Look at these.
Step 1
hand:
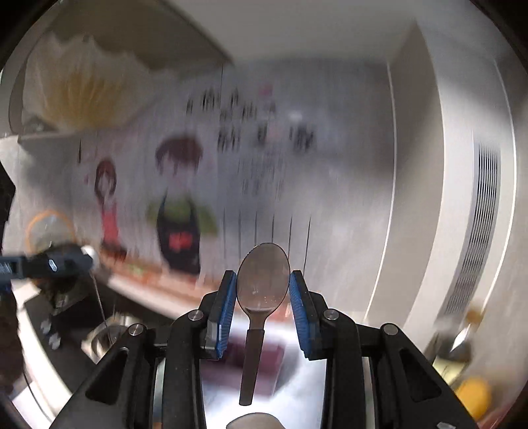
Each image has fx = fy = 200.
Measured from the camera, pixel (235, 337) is 36cm away.
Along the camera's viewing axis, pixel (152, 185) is 53cm out.
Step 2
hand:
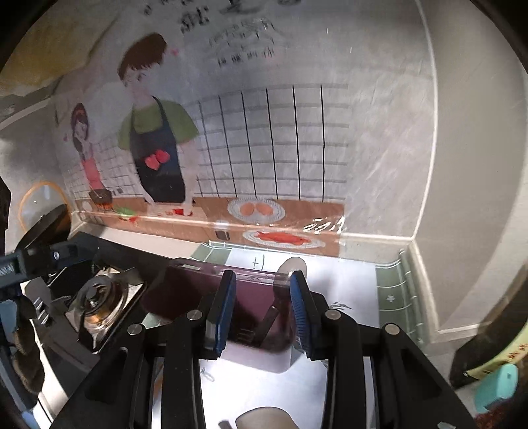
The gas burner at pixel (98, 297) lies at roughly 30cm from the camera.
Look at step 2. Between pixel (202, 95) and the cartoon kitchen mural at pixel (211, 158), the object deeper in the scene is the cartoon kitchen mural at pixel (211, 158).
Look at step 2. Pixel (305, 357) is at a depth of 23cm.
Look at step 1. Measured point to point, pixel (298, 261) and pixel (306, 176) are 20cm apart.
